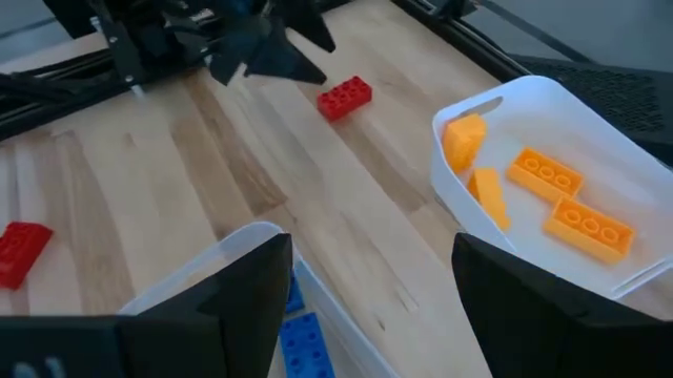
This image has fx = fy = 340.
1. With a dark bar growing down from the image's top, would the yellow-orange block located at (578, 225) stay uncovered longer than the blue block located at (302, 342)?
no
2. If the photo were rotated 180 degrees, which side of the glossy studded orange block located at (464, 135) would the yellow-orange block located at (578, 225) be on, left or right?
left
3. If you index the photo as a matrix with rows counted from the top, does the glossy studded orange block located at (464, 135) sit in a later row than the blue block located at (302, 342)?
no
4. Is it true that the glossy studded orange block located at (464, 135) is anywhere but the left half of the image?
yes
